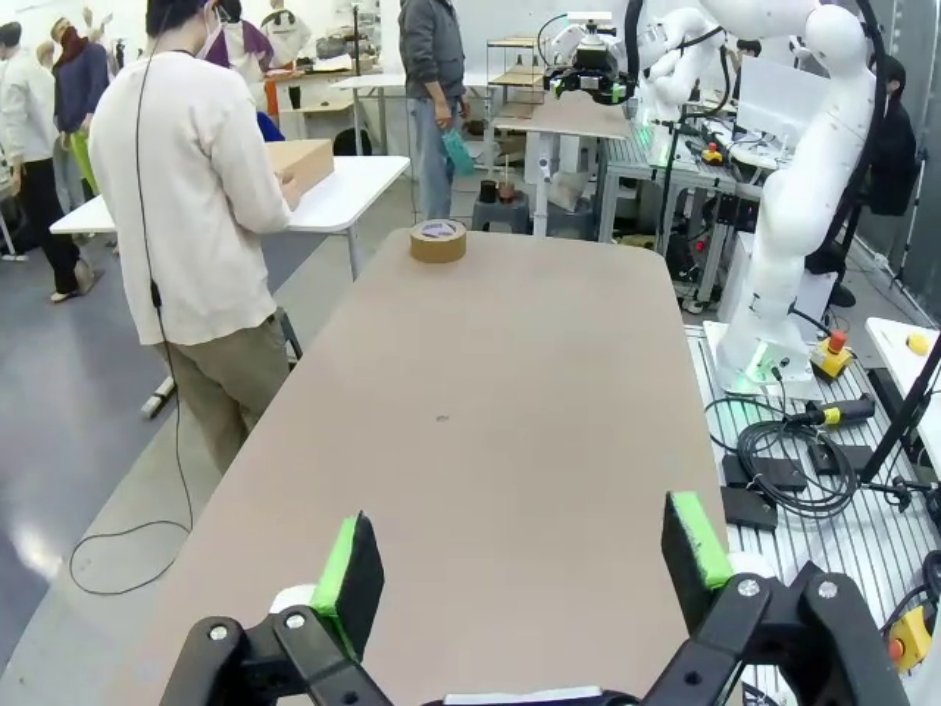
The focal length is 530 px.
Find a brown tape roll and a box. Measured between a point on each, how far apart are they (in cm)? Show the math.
Brown tape roll: at (438, 241), depth ≈ 98.6 cm
Box: at (305, 161), depth ≈ 135.8 cm
Difference across the image ≈ 51.3 cm
Depth difference = 135.8 − 98.6 = 37.2 cm
Straight-line distance = √(difference across the image² + depth difference²) = √(51.3² + 37.2²) = 63.4 cm
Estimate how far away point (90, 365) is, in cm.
219.6
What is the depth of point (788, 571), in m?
0.637
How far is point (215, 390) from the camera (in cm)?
124.8
